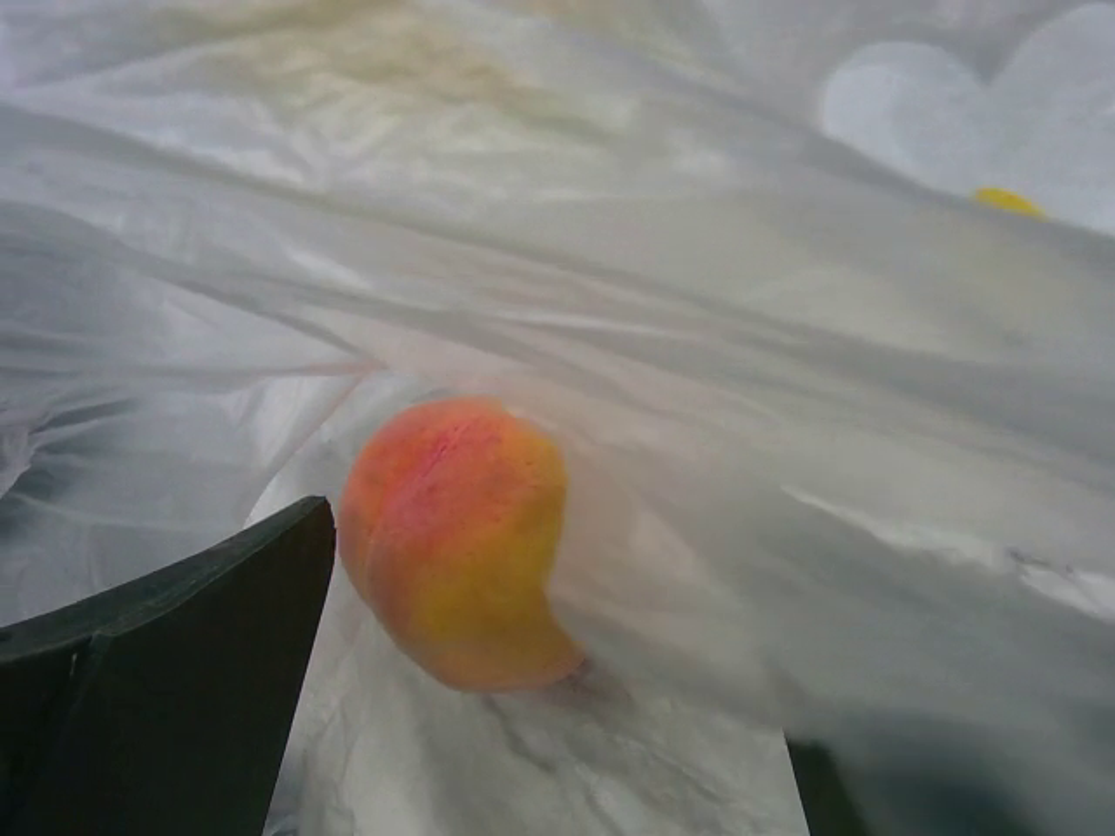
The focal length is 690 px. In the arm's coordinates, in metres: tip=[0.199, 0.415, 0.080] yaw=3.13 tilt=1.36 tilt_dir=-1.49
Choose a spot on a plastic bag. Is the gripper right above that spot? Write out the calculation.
Plastic bag: pixel (819, 375)
Going straight down, the gripper lands at: (542, 517)
Error right in the image ≈ 0.064 m
Error up in the image ≈ 0.054 m
Image right, in the arm's axes = (cos(yaw), sin(yaw)) = (cos(3.13), sin(3.13)) = (-1.000, 0.012)
Image up, in the arm's axes = (-sin(yaw), cos(yaw)) = (-0.012, -1.000)
Move = error right × image right + error up × image up = 0.064 × (-1.000, 0.012) + 0.054 × (-0.012, -1.000) = (-0.065, -0.053) m
Goal = tip + move = (0.199, 0.415) + (-0.065, -0.053) = (0.134, 0.362) m
Distance to move = √((-0.065)² + (-0.053)²) = 0.084 m
Lined up (within 0.02 m)? 0.084 ≥ 0.02, so no
